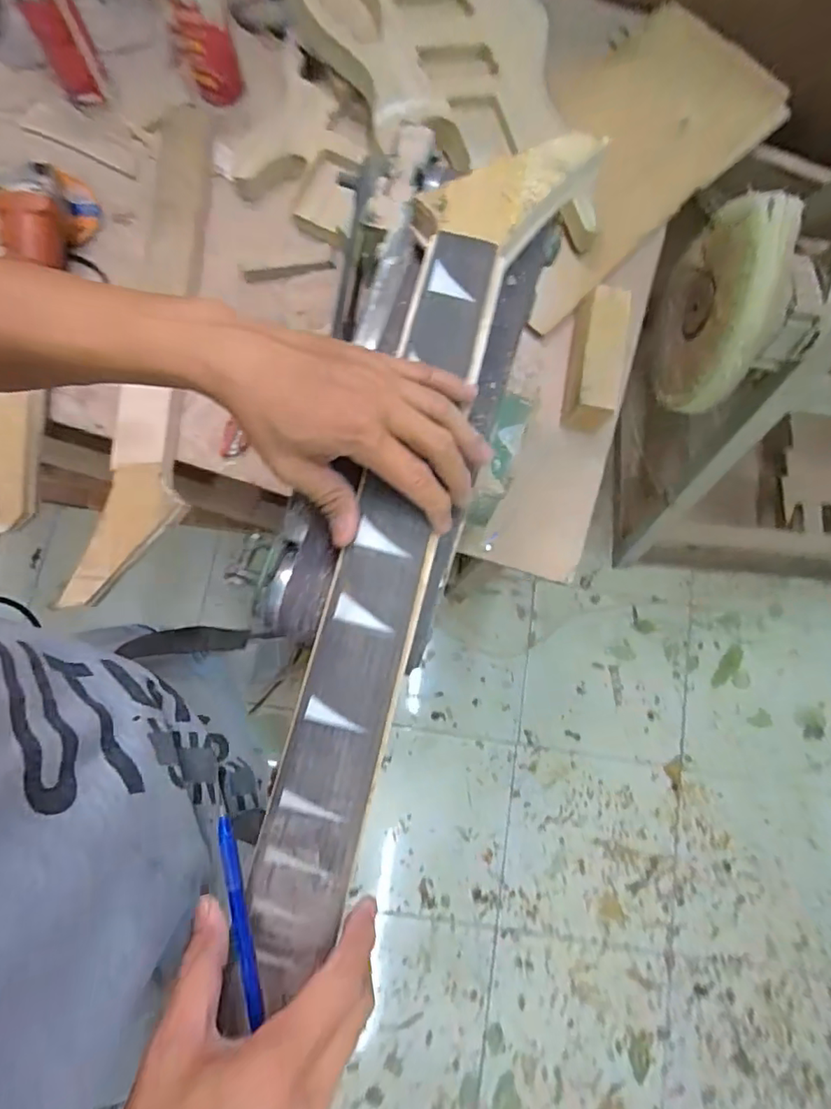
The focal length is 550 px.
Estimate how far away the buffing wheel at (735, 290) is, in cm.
70.8
